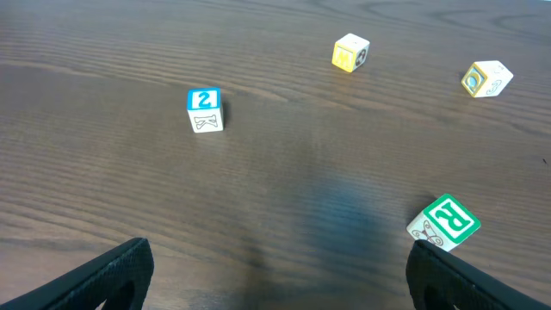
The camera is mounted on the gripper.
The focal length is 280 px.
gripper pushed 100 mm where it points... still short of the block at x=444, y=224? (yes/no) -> No.
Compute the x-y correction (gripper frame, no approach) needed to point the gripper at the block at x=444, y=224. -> 115 mm right / 54 mm down.
